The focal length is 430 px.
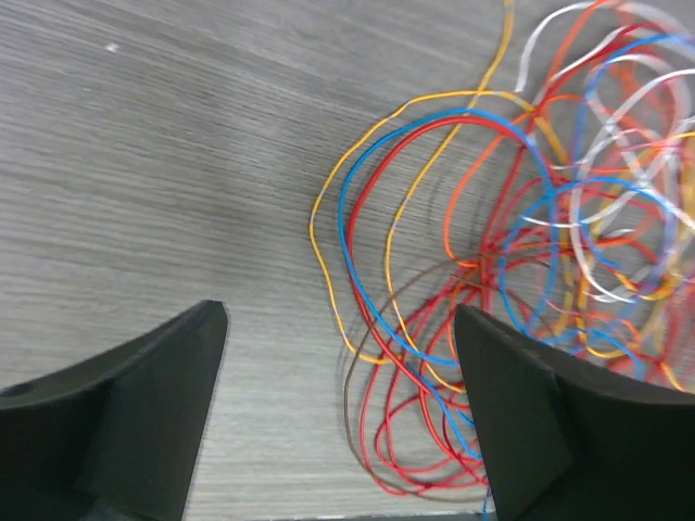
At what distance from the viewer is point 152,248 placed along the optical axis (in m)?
0.18

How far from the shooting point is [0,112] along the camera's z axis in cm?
15.6

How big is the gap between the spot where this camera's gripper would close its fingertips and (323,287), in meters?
0.07

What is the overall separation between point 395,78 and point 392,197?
0.182 feet

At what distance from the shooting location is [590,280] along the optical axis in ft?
0.81

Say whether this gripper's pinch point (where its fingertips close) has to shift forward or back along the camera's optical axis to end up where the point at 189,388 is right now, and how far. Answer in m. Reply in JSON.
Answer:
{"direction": "back", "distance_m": 0.035}

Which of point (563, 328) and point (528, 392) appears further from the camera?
point (563, 328)

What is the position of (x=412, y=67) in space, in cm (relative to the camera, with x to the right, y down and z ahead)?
(3.0, -9.3, 20.1)

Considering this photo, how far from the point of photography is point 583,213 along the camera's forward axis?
25.0cm

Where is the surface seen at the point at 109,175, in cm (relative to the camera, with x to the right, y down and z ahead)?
(-9.7, -3.6, 17.2)

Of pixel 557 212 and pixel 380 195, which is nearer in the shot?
pixel 380 195

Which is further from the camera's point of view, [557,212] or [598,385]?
[557,212]

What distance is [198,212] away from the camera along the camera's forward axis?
0.19 meters

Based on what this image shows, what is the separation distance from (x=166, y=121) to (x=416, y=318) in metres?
0.15

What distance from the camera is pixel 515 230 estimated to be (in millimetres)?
239

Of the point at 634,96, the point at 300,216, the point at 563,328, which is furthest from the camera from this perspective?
the point at 563,328

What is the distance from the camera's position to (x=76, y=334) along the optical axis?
182 mm

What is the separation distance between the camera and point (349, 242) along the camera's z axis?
20.8 centimetres

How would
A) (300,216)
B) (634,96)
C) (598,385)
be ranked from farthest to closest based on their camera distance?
(634,96) > (300,216) > (598,385)

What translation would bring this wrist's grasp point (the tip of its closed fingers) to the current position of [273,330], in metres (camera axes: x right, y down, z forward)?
(-0.034, 0.015, 0.061)

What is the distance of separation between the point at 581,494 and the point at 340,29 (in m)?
0.19

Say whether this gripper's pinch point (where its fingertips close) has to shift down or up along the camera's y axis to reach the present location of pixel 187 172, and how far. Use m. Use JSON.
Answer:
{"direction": "up", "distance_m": 0.057}

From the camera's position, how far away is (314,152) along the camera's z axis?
19.6cm

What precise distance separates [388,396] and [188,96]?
0.599ft

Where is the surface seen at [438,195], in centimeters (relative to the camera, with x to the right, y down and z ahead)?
(4.7, -3.5, 22.2)

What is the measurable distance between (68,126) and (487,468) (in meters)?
0.19

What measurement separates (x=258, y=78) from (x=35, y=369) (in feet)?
0.51
